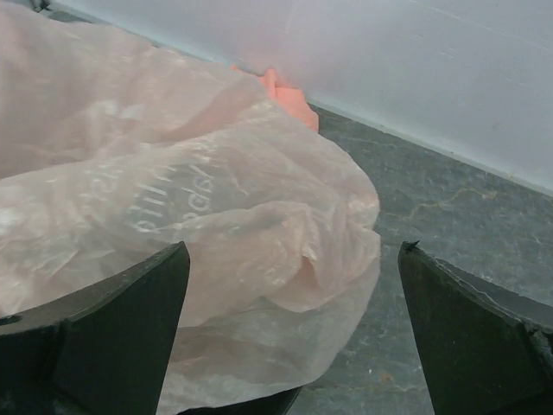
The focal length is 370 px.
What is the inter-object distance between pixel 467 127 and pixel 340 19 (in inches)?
11.96

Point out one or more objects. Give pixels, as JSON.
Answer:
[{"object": "bag", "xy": [149, 207]}]

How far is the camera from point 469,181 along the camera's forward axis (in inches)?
26.83

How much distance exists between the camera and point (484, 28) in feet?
1.75

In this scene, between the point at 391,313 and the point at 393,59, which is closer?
the point at 391,313

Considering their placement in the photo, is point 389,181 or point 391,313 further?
point 389,181

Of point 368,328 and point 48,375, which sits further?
point 368,328

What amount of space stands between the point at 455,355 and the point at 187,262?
0.331ft

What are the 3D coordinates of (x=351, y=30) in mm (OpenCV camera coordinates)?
(126, -297, 621)

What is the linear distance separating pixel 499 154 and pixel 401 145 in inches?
7.40

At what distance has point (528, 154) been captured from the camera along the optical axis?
66.4cm

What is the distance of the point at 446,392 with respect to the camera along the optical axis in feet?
0.33

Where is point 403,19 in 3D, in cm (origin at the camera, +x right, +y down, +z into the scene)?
(19.9, -29.5, 57.4)

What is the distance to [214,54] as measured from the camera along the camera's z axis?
2.563 ft

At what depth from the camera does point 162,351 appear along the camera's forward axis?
0.12 metres

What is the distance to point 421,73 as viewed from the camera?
628 mm

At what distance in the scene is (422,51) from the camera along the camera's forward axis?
0.60 meters

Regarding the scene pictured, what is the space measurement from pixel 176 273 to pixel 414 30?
59.5 centimetres
